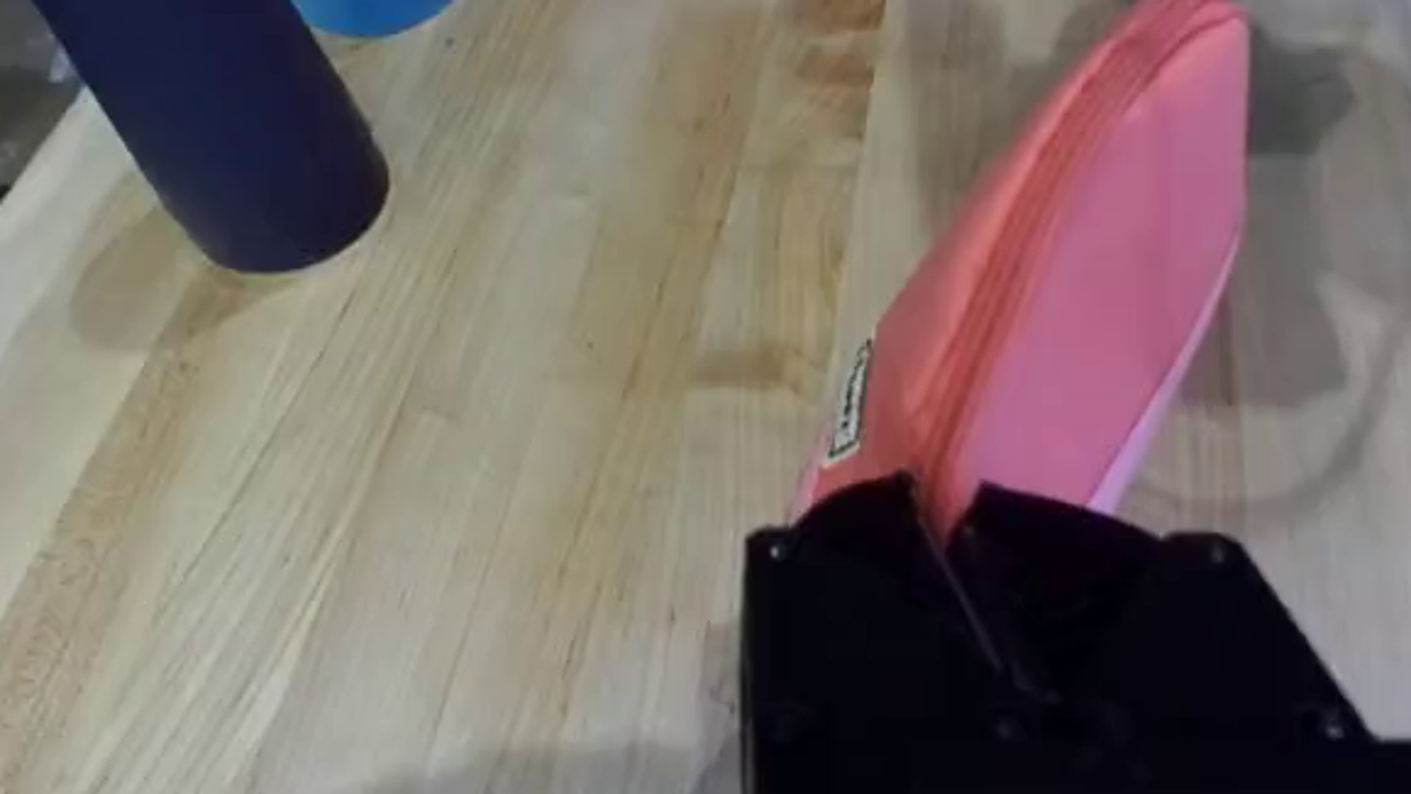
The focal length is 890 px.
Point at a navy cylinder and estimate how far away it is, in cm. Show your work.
Position in the image: (218, 111)
Edges: (127, 147), (308, 30)
Apparent size = √((308 − 127)² + (147 − 30)²) = 216 px
Real size ≈ 6.7 cm
Depth = focal length × real size / apparent size = 890 × 6.7 / 216 = 27.6 cm
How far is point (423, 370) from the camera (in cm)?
30.2
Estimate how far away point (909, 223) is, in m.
0.331
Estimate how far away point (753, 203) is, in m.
0.335
